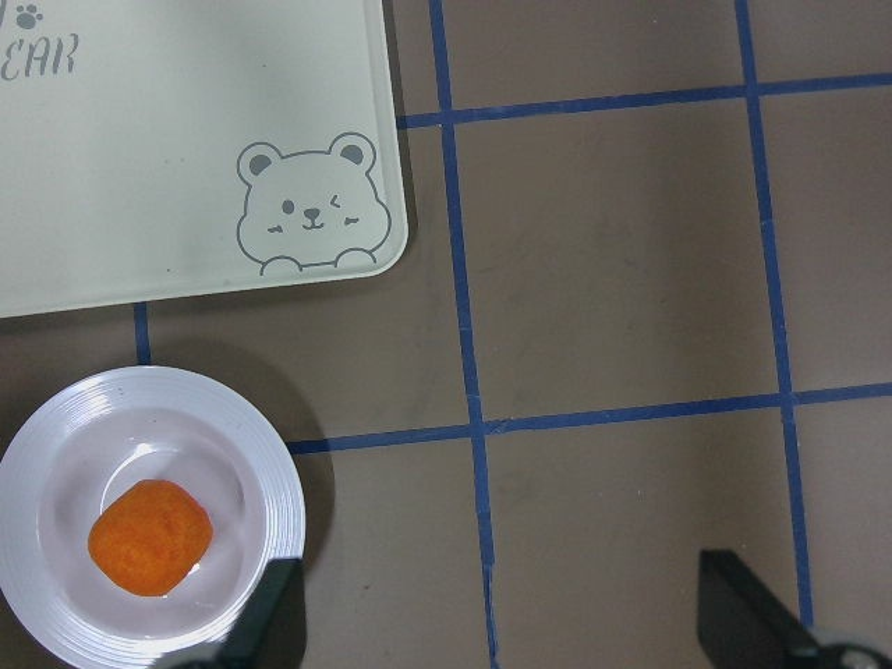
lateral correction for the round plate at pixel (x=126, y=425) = left
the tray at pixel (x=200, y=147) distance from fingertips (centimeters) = 43
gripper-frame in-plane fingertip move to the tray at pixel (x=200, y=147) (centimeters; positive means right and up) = -20, 16
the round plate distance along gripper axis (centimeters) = 30
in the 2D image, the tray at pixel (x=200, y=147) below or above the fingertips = above
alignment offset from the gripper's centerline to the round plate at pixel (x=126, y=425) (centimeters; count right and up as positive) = -25, -4
